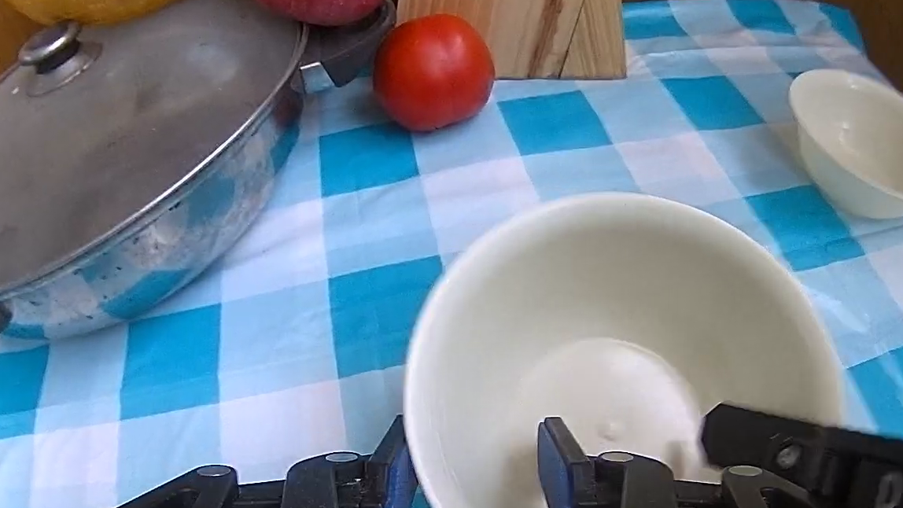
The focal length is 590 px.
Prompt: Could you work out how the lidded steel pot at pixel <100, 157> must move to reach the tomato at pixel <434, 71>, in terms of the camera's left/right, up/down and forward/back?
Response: 13.5 centimetres right, then 6.3 centimetres up, then 9.5 centimetres forward.

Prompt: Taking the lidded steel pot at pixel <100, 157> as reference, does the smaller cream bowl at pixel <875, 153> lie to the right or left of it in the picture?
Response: Right.

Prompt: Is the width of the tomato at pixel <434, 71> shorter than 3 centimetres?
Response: No.

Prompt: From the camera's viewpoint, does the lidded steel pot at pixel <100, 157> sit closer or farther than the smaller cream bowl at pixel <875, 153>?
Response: Closer.

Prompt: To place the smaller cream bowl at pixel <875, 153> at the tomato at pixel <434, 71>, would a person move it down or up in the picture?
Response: Up.

